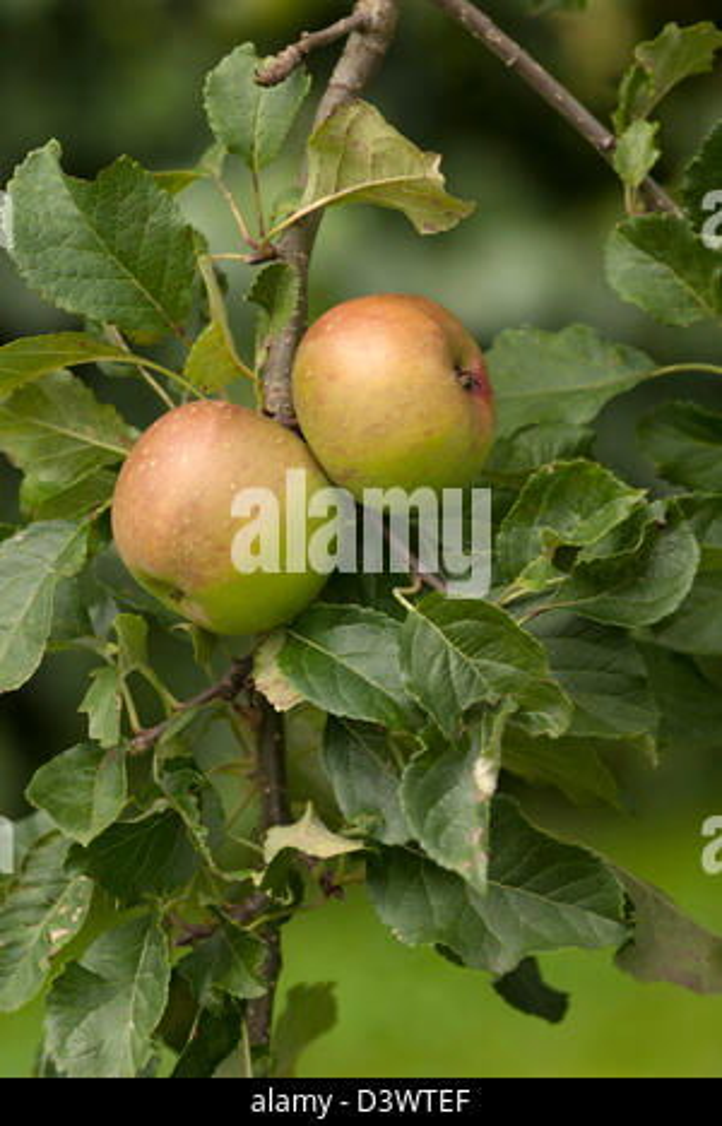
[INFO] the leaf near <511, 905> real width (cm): 5.3
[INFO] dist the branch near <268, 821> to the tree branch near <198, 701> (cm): 5.7
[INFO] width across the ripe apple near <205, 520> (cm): 6.9
